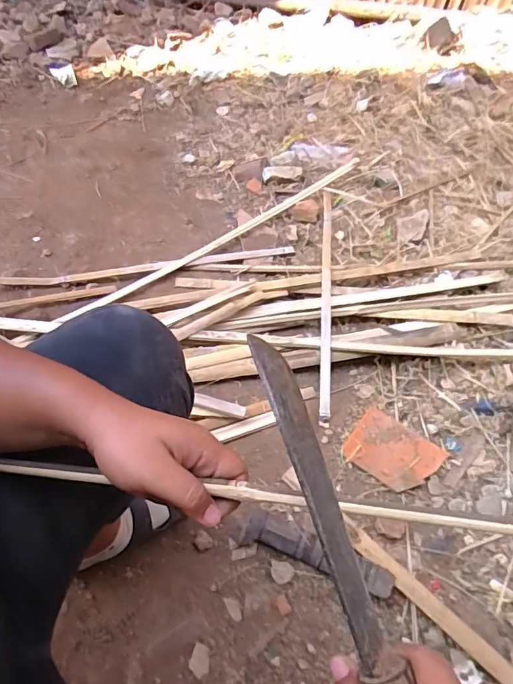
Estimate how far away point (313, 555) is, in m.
0.735
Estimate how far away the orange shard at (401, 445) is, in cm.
85.1
